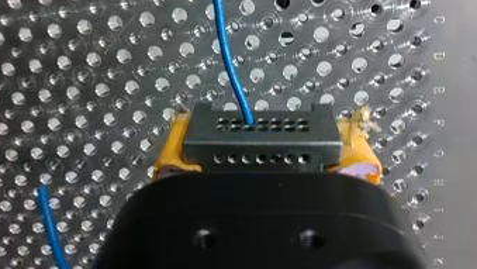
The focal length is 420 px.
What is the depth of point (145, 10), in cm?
24.4
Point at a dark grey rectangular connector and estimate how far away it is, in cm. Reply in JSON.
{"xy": [291, 142], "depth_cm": 11.8}
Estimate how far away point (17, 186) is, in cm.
30.3
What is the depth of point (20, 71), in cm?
27.0
